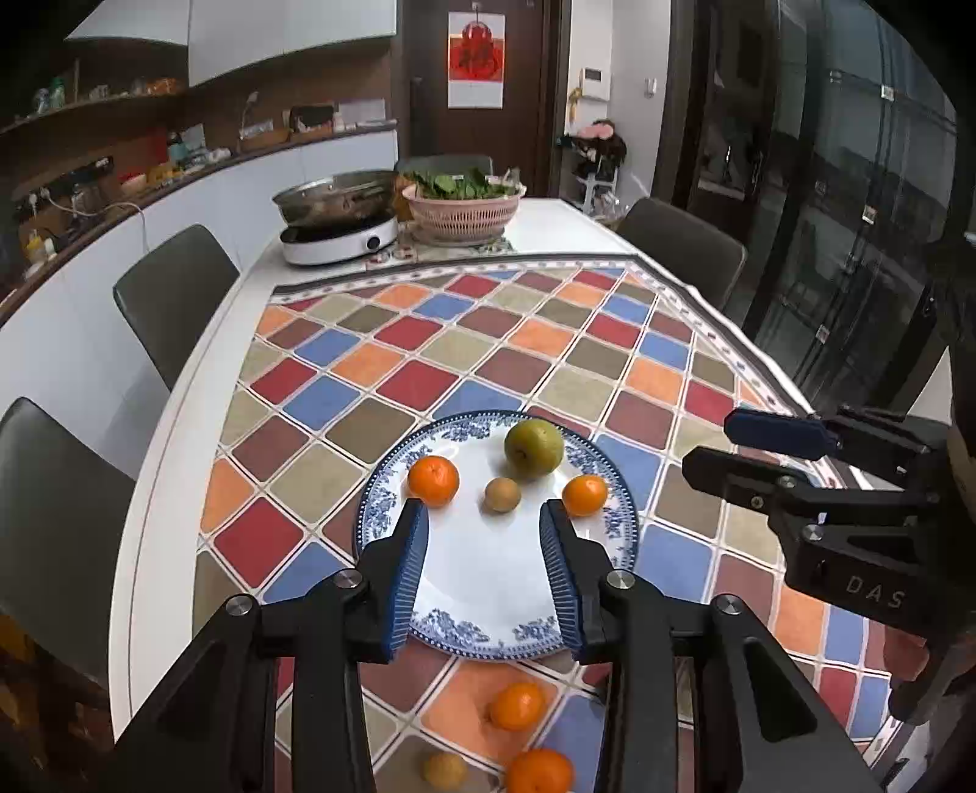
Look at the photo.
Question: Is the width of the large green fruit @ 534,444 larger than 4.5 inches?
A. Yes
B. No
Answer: B

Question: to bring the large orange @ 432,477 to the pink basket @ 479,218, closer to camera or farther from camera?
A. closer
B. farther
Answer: B

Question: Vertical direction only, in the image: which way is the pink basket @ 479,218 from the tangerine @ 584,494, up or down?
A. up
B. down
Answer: A

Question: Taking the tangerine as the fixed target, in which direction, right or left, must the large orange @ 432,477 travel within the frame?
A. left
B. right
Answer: B

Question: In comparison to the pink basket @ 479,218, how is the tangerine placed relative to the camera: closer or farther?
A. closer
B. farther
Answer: A

